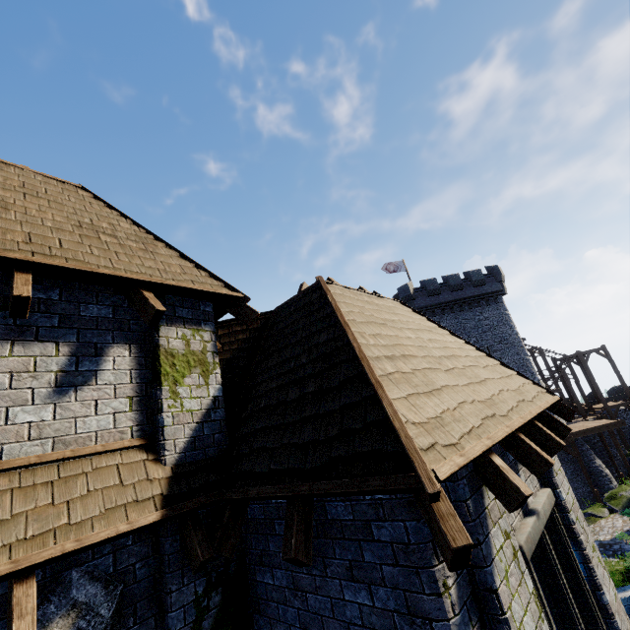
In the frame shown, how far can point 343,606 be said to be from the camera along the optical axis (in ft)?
10.9

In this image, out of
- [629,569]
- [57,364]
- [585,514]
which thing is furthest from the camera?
[585,514]

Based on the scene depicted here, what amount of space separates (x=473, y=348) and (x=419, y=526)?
18.6ft

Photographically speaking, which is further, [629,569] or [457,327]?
[457,327]

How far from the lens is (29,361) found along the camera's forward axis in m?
3.70

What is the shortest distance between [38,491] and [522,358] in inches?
1453

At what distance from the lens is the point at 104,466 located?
3.75m

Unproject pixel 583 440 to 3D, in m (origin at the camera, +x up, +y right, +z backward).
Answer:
(-12.46, 26.64, -31.28)

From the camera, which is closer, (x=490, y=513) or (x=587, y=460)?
(x=490, y=513)

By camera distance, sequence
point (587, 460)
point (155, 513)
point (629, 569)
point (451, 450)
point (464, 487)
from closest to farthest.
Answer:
1. point (451, 450)
2. point (464, 487)
3. point (155, 513)
4. point (629, 569)
5. point (587, 460)

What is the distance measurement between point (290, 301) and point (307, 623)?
4845 millimetres

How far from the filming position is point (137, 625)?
3.47 metres

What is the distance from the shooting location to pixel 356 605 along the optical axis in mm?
3211

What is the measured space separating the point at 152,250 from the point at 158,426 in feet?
9.98

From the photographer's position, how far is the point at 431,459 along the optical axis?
261cm

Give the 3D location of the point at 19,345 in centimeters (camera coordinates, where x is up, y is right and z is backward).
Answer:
(-35, -347, -370)

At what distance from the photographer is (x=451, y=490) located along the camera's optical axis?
325cm

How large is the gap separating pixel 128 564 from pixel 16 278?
11.4ft

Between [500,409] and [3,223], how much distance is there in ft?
23.4

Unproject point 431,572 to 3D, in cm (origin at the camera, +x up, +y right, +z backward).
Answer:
(-227, 103, -278)

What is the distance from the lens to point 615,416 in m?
32.0

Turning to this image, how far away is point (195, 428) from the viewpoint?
4531 mm

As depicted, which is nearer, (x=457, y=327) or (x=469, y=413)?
(x=469, y=413)
